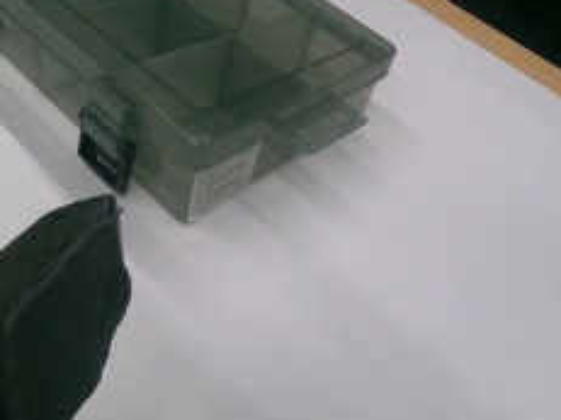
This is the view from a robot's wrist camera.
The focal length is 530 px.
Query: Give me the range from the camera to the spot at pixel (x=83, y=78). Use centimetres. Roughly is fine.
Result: roughly 20 centimetres
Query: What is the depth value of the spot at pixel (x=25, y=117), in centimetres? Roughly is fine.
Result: roughly 23 centimetres
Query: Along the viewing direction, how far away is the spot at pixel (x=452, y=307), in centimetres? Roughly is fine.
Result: roughly 22 centimetres
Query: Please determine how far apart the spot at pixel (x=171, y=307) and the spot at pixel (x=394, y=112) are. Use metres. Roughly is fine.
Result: roughly 0.18 metres
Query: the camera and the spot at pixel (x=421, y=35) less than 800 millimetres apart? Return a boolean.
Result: true
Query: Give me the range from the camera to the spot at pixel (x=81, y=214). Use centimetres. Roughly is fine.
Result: roughly 8 centimetres
